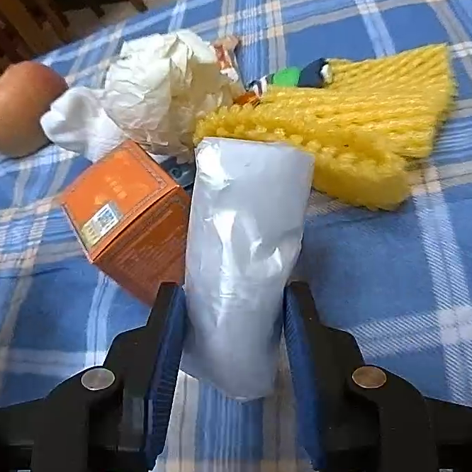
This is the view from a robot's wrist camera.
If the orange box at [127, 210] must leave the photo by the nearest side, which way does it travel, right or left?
left
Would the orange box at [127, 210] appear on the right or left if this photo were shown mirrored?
right
